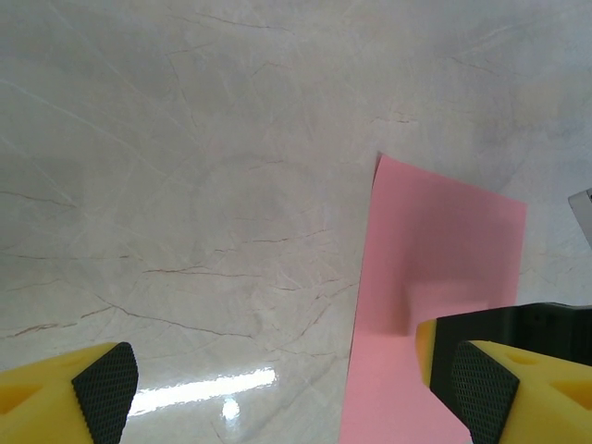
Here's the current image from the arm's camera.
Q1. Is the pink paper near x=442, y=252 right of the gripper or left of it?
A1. Right.

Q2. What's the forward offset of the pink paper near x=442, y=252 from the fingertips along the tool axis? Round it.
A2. 5 inches.

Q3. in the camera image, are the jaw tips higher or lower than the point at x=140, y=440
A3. Higher.

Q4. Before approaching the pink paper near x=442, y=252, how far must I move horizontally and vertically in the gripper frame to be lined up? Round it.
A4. Right by 4 inches, down by 2 inches.

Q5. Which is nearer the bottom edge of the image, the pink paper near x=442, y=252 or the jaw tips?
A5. The jaw tips.

